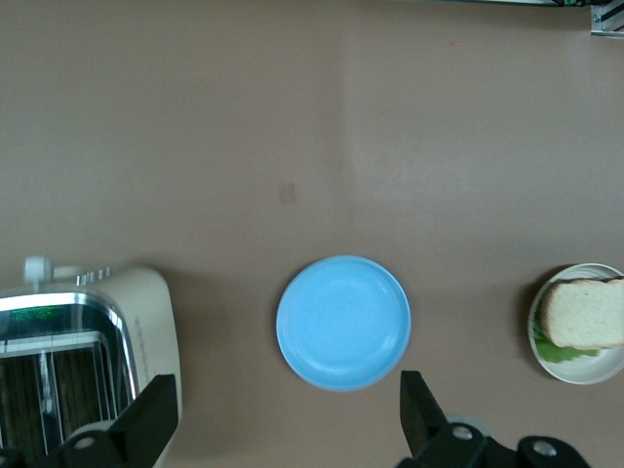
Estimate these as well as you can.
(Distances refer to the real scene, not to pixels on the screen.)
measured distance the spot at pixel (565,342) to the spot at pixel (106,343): 61 cm.
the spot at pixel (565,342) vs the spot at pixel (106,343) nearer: The spot at pixel (106,343).
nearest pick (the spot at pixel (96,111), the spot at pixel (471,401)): The spot at pixel (96,111).
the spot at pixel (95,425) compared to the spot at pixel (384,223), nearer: The spot at pixel (95,425).
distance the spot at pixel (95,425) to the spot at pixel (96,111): 39 cm.
